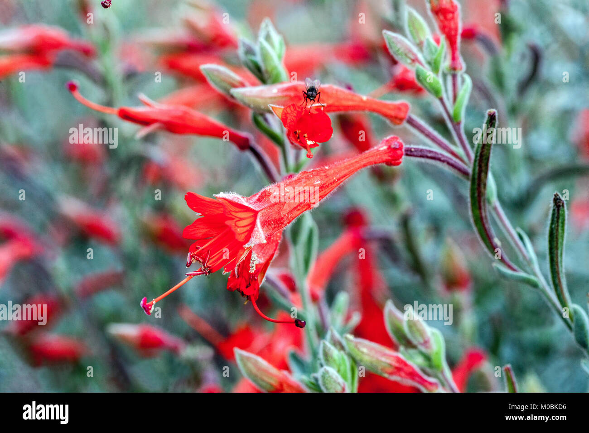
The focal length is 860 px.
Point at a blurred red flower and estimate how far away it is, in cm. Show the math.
Location: (168, 120)
Edge pixels: (70, 90), (248, 138)
Span in pixels = sqrt((248 - 70)**2 + (138 - 90)**2) = 184 px
Physical span ~ 3.3 cm
Distance = focal length * physical span / span in pixels = 860 * 3.3 / 184 = 15.4 cm
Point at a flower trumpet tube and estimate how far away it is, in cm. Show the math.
Location: (263, 217)
Edge pixels: (141, 304), (397, 138)
Span in pixels = sqrt((397 - 141)**2 + (304 - 138)**2) = 305 px
Physical span ~ 4.9 cm
Distance = focal length * physical span / span in pixels = 860 * 4.9 / 305 = 13.8 cm
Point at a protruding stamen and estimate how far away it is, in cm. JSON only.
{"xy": [276, 321], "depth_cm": 14.0}
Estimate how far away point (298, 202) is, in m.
0.138
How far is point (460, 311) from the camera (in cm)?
19.3
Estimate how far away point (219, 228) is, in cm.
13.8
